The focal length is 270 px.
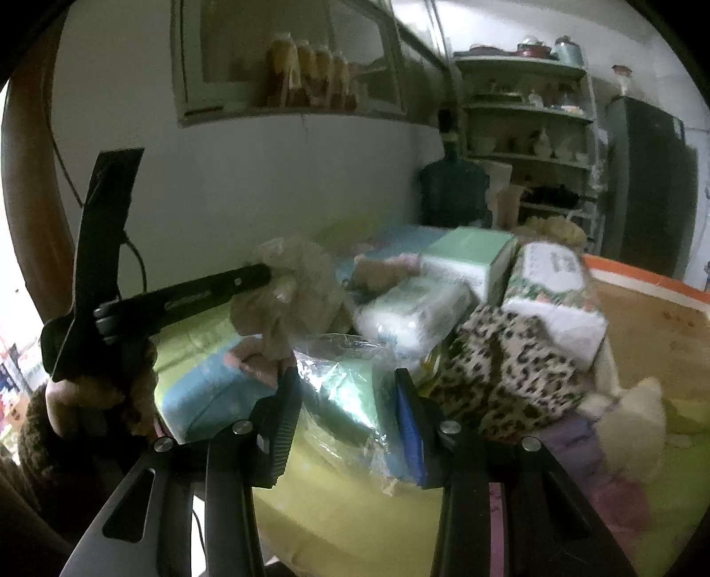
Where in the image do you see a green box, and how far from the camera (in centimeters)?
[470,257], 20.1 centimeters

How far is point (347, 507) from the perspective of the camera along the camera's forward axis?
0.119 metres

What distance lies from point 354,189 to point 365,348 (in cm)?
58.0

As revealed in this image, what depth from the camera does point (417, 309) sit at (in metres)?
0.152

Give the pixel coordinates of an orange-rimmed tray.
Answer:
(643, 284)

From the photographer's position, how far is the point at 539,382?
113 mm

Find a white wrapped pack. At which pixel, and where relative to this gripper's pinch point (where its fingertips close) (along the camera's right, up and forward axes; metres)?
[412,310], offset (0.035, 0.032, 0.023)

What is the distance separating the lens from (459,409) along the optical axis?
0.132 meters

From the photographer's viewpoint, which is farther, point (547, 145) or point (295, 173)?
point (547, 145)

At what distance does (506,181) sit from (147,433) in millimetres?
1450

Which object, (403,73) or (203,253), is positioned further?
(403,73)

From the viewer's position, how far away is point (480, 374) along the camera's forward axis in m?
0.135

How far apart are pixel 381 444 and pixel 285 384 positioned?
0.153 ft

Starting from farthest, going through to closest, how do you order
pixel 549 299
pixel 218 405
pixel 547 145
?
pixel 547 145
pixel 218 405
pixel 549 299

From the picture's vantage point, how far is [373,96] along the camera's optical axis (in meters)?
0.796

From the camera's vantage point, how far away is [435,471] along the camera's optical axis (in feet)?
0.213

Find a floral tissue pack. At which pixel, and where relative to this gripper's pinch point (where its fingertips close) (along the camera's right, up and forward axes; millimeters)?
(554, 284), offset (153, 51, 34)

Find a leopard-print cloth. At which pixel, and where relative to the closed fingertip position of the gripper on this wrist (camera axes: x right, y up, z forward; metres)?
[510,373], offset (0.085, -0.001, -0.003)

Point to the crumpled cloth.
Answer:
[292,289]

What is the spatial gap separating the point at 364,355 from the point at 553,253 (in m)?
0.220

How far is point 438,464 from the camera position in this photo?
0.067 m

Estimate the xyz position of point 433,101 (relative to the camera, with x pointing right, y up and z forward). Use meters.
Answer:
(0.554, 1.332, 1.384)

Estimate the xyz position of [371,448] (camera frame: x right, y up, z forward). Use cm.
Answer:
(0.9, -6.2, 10.5)
